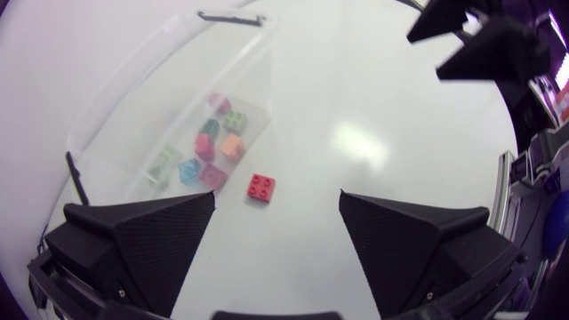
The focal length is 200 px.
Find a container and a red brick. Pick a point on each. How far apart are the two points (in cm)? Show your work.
Container: at (134, 89), depth ≈ 22.7 cm
Red brick: at (260, 188), depth ≈ 27.2 cm
Gap in the image plane ≈ 22.6 cm
Depth gap = 27.2 - 22.7 = 4.5 cm
Total distance = √(gap in the image plane² + depth gap²) = √(22.6² + 4.5²) = 23.0 cm
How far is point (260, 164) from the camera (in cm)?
30.8
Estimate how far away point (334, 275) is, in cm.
22.3
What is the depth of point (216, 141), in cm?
21.5
